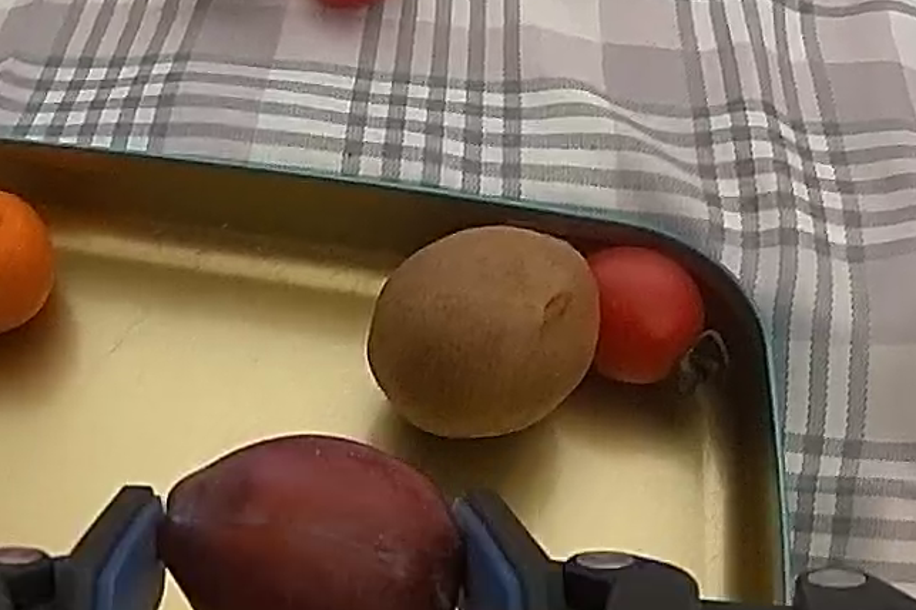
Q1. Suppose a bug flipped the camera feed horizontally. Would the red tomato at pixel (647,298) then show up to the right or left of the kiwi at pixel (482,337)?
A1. left

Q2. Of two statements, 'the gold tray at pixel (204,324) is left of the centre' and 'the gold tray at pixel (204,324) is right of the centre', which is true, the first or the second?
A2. the first

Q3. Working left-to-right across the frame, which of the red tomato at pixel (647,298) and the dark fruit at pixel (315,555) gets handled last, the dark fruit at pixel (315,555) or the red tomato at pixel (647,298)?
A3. the red tomato

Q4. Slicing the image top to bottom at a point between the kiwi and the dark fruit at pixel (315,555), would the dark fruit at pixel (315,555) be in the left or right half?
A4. left

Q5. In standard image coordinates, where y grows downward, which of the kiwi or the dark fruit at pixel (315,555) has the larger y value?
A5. the dark fruit

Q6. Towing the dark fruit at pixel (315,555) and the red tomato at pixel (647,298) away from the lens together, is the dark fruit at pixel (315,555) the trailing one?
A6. yes

